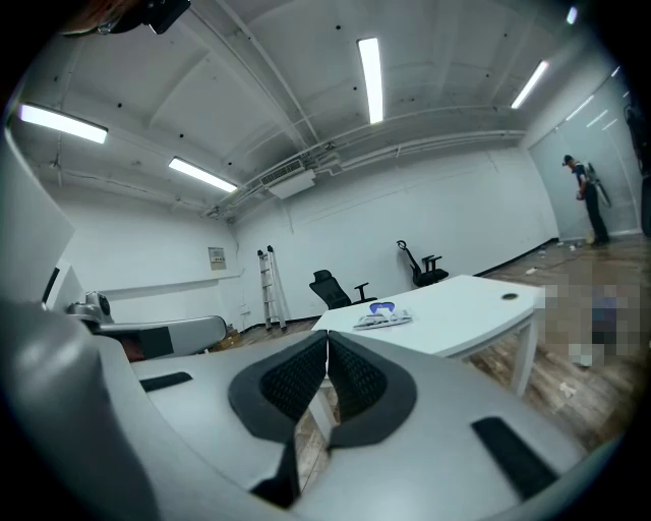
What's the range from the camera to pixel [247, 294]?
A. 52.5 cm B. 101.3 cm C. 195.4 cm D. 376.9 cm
D
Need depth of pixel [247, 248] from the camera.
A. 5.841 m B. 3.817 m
B
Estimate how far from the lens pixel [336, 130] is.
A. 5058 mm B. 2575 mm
B
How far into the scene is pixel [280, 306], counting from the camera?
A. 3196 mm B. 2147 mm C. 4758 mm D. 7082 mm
A
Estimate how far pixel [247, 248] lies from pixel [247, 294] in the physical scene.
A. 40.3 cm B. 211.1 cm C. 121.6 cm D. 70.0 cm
C
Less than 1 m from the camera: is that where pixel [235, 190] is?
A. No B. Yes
A
